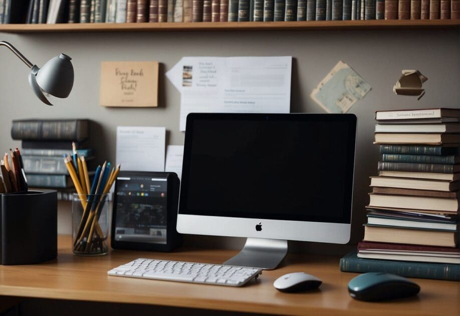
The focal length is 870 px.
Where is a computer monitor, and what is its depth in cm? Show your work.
Pixel: (268, 181)
Edges: (181, 185), (353, 176)
Apparent size = √((353 − 181)² + (185 − 176)²) = 172 px
True size ≈ 49.3 cm
Depth = focal length × true size ÷ apparent size = 870 × 49.3 ÷ 172 = 249.4 cm
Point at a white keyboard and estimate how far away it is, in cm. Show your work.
Pixel: (187, 271)
Edges: (108, 271), (257, 276)
Apparent size = √((257 − 108)² + (276 − 271)²) = 149 px
True size ≈ 39.0 cm
Depth = focal length × true size ÷ apparent size = 870 × 39.0 ÷ 149 = 227.7 cm
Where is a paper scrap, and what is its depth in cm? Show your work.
Pixel: (232, 85)
Edges: (174, 85), (289, 83)
Apparent size = √((289 − 174)² + (85 − 83)²) = 115 px
True size ≈ 36.3 cm
Depth = focal length × true size ÷ apparent size = 870 × 36.3 ÷ 115 = 274.6 cm
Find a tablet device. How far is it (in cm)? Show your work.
Pixel: (145, 211)
Edges: (142, 249), (148, 172)
Apparent size = √((148 − 142)² + (249 − 172)²) = 77 px
True size ≈ 23.6 cm
Depth = focal length × true size ÷ apparent size = 870 × 23.6 ÷ 77 = 266.6 cm
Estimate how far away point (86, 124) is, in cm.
283.0
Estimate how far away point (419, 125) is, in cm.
238.0
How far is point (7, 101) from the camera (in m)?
2.94
